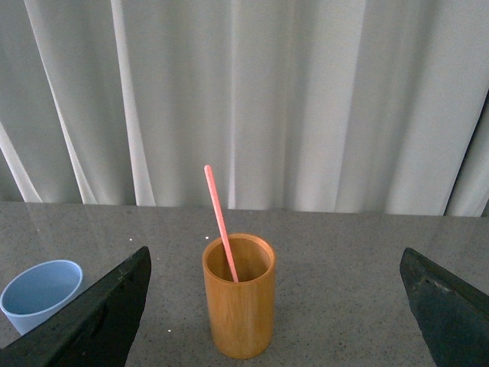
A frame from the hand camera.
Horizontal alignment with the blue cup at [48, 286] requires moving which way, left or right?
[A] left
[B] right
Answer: [A]
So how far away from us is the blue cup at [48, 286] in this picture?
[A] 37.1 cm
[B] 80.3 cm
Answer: [A]
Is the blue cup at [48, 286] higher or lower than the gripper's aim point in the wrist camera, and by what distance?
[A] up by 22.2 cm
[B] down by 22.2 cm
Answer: [B]
